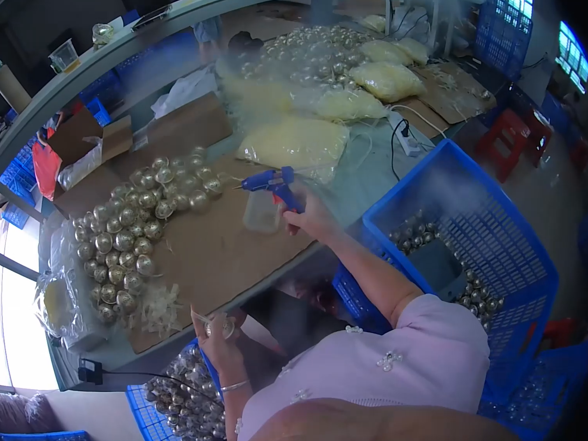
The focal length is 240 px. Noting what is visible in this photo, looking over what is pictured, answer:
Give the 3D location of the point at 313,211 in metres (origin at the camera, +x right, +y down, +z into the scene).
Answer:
(0.035, -0.015, 0.429)

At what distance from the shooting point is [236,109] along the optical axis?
0.746 meters

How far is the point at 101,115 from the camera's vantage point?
5.248 ft

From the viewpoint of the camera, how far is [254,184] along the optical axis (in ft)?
1.419

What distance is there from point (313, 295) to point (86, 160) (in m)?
1.105

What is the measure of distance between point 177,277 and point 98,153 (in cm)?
45.6

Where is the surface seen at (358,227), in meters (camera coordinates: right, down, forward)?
(0.159, 0.017, 0.573)

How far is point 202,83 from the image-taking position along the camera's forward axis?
833 mm

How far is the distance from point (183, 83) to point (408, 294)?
1096 millimetres

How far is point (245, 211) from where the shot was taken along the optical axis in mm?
574

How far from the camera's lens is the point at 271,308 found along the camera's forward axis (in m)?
0.656

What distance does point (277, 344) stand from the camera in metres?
0.664

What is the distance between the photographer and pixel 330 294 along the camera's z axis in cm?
113.6

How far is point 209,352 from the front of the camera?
1.219 ft

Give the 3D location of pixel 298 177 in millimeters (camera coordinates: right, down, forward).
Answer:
(13, -115, 643)

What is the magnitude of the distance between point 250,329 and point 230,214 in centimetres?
40.8

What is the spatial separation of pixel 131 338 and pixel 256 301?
36.6 cm
